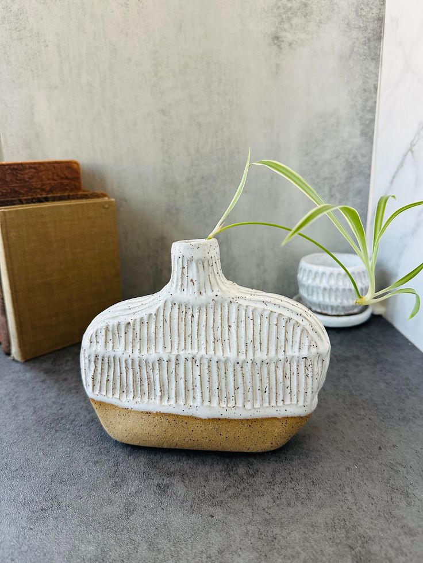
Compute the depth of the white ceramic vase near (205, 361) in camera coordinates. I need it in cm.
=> 49 cm.
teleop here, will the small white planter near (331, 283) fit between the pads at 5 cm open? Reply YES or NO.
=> NO.
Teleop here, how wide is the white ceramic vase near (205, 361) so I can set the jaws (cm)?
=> 20 cm.
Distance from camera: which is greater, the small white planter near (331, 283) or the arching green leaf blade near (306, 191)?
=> The small white planter.
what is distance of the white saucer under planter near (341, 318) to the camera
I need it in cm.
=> 80 cm.
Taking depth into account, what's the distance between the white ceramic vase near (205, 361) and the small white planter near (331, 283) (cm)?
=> 34 cm.
